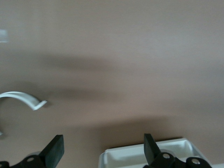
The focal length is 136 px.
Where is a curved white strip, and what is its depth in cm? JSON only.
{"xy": [24, 97], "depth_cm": 36.0}
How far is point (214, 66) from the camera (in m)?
0.374
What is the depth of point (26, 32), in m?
0.332
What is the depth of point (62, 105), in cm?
38.4
